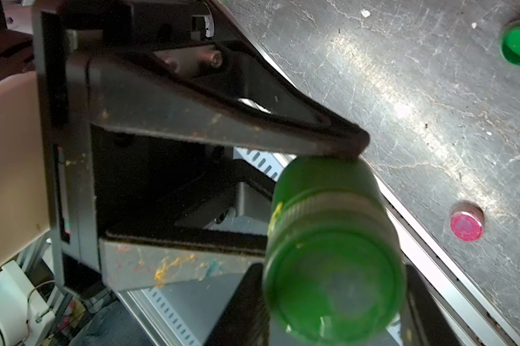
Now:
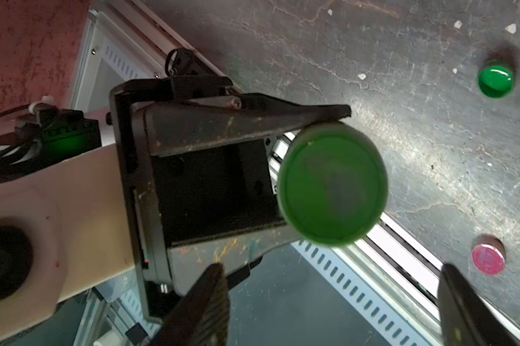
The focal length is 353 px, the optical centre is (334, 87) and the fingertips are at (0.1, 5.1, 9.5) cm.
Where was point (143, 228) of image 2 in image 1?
[67, 197]
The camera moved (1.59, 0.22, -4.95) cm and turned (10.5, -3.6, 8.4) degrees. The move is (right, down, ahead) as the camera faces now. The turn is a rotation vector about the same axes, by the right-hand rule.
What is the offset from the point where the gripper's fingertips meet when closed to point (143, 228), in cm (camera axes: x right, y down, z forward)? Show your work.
Match in image 1: (67, 197)
Lens distortion: small
Without the rotation = (67, 197) rotated by (-10.5, 3.6, -8.4) degrees = (103, 305)
Shift in y = 305 − 228 = 77 px
Pixels from centre = 305 − 87 = 218 px
Depth = (focal length × move down − pixels from centre × move ahead) ÷ shift = (353 × 0.22 − 218 × (-4.95)) ÷ 77 = (77.66 − (-1079.1)) ÷ 77 = 1156.76 ÷ 77 = 15.0 cm
Right of the camera ≈ -8.1 cm
Down from the camera ≈ 5.7 cm
Offset = (right, down, depth) − fingertips = (-8.1, 5.7, 15.0) − (0.1, 5.1, 9.5) = (-8.2, 0.6, 5.5) cm
Between the fingers? no
